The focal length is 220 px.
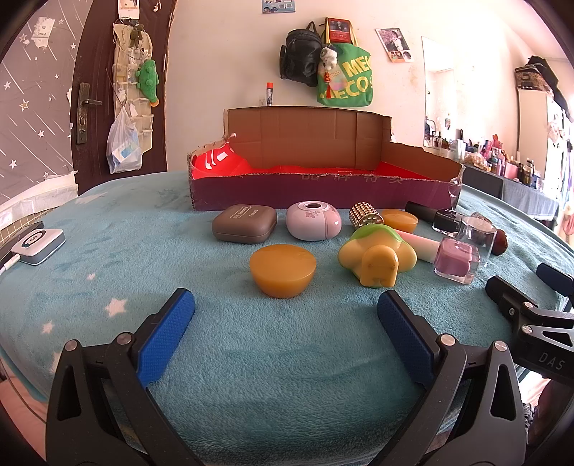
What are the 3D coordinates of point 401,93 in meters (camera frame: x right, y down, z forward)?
(0.782, -0.911, 1.127)

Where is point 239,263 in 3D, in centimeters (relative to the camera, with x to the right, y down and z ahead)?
(-3.1, 2.4, 14.7)

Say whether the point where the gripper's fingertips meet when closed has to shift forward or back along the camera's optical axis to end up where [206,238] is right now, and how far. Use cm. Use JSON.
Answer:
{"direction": "forward", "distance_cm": 4.7}

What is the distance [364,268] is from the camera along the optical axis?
114 millimetres

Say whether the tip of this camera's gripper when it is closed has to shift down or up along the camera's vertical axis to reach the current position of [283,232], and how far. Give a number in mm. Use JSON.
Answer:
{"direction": "up", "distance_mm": 32}

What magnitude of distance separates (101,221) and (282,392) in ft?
0.925

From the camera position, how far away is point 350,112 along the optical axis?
0.427 meters

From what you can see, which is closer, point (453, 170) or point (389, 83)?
point (453, 170)

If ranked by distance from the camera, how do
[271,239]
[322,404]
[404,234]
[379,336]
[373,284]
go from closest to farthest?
[322,404] → [379,336] → [373,284] → [404,234] → [271,239]

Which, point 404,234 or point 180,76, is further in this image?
point 180,76

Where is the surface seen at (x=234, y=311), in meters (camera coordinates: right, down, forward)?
(-0.026, 0.043, 0.108)

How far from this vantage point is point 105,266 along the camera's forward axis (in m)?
0.132

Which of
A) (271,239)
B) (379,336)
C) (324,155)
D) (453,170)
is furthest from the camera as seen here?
(324,155)

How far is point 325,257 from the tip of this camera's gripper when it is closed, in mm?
39

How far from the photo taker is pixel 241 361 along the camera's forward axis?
81 millimetres

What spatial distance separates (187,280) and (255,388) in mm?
83

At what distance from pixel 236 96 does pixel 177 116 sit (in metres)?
0.396

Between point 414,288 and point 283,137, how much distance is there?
413 millimetres

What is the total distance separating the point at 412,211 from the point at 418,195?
2.1cm

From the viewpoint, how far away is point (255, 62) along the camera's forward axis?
3.301 feet

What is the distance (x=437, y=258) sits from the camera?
12.6 cm

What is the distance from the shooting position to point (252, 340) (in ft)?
0.301

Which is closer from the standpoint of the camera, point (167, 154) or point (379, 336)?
point (379, 336)

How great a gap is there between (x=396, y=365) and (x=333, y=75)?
1263 millimetres

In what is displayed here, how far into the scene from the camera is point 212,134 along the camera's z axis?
48.61 inches

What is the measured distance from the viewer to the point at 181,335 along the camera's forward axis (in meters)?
0.088

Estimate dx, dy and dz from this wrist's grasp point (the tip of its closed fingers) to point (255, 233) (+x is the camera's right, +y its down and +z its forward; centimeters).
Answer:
(-2.2, -3.1, 3.2)
